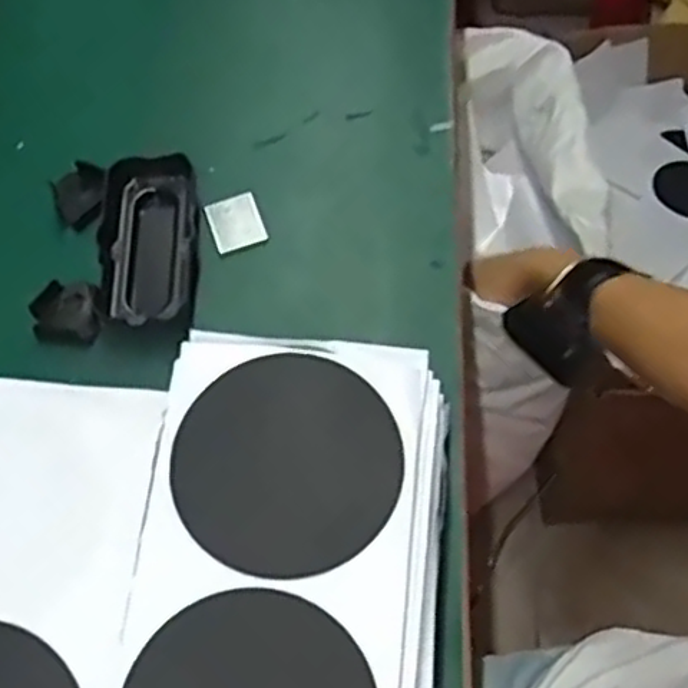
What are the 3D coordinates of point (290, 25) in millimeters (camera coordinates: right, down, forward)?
(-35, -205, 561)

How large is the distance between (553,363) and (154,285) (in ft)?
0.891

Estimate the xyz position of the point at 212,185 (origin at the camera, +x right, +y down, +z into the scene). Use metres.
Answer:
(-0.080, -0.097, 0.534)

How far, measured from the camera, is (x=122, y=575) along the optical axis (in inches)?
13.62

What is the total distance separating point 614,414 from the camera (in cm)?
101.3

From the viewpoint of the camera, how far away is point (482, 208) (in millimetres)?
925

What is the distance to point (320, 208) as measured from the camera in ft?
1.674

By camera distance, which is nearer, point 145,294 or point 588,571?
point 145,294

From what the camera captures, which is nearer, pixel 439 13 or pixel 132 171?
pixel 132 171

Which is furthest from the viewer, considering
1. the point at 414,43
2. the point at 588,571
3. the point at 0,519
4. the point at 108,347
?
the point at 588,571

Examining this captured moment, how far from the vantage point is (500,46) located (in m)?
0.869

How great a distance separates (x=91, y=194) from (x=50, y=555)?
0.845 feet

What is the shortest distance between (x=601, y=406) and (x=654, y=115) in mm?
395

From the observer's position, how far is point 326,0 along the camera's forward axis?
56.1cm

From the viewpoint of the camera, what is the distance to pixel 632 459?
104.2 cm

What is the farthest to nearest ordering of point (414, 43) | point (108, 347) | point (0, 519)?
point (414, 43)
point (108, 347)
point (0, 519)

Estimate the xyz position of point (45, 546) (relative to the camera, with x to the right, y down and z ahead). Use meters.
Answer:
(-0.121, 0.082, 0.351)

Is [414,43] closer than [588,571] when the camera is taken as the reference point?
Yes

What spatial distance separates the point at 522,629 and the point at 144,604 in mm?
847

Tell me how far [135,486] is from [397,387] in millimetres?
118

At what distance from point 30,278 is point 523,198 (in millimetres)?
523

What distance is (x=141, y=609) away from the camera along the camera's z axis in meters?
0.340

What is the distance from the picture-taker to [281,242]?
51.0cm
